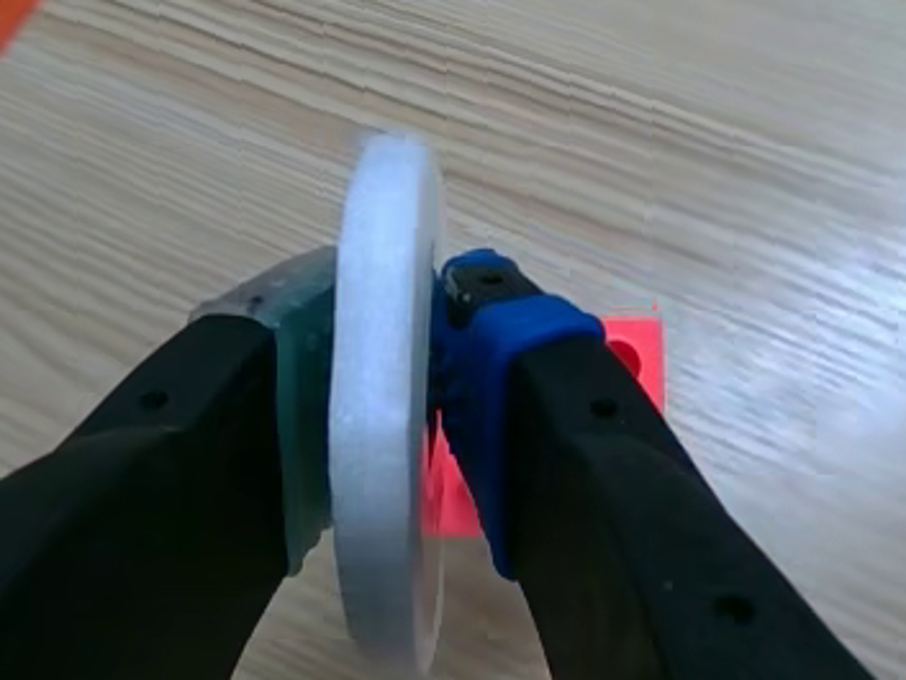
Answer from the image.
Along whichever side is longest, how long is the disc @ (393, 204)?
close to 5 centimeters
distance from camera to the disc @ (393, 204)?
About 10 centimeters.
